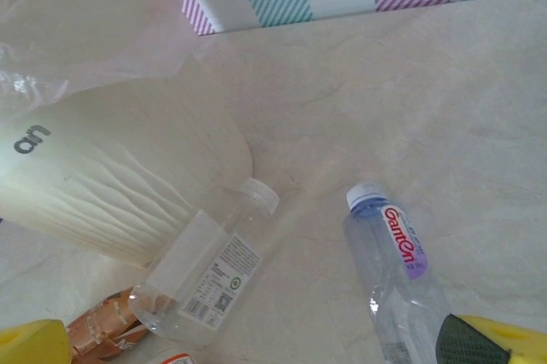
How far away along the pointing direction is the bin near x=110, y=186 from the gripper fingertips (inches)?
7.5
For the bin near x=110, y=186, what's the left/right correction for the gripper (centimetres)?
10.7 to the left
